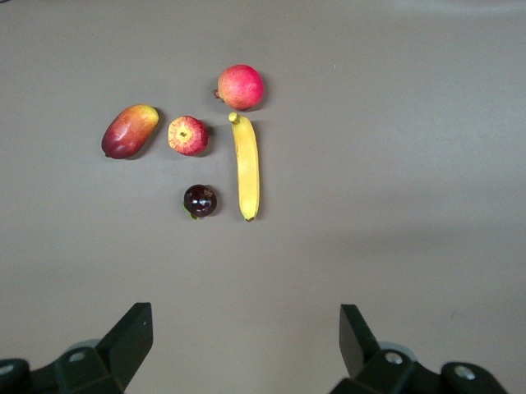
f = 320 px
You're trying to reach the dark fruit at (200, 203). Move left or right? Format: JSON
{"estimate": "left"}
With depth held fixed, what translation aligns the gripper with the banana at (243, 133)? (in mm) Format: JSON Count right and down as positive.
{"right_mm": -29, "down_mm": -144}
Estimate how far the pinkish-red round fruit at (240, 84) sits to the left or right of the gripper tips. (in mm) Format: JSON Use signs: + is right.
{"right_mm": -32}
